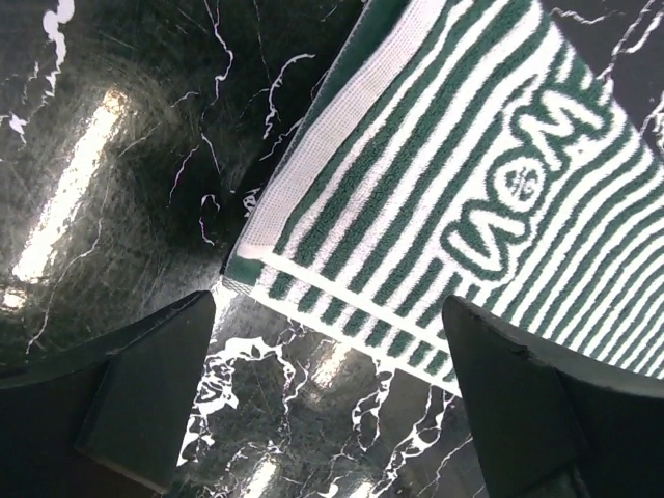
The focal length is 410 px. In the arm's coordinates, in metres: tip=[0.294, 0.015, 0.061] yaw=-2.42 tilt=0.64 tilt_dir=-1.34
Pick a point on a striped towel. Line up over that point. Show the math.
Striped towel: at (473, 168)
Where the gripper would land: (298, 266)
Gap right in the image ≈ 0.090 m
Gap up in the image ≈ 0.045 m
Image right, in the arm's axes = (cos(yaw), sin(yaw)) = (cos(-2.42), sin(-2.42)) = (-0.751, -0.661)
Image up, in the arm's axes = (-sin(yaw), cos(yaw)) = (0.661, -0.751)
Move = gap right × image right + gap up × image up = 0.090 × (-0.751, -0.661) + 0.045 × (0.661, -0.751) = (-0.038, -0.093) m
Goal = tip + move = (0.294, 0.015) + (-0.038, -0.093) = (0.256, -0.078) m
Length of the move = √((-0.038)² + (-0.093)²) = 0.100 m
Already lined up (within 0.02 m)? 0.100 ≥ 0.02, so no
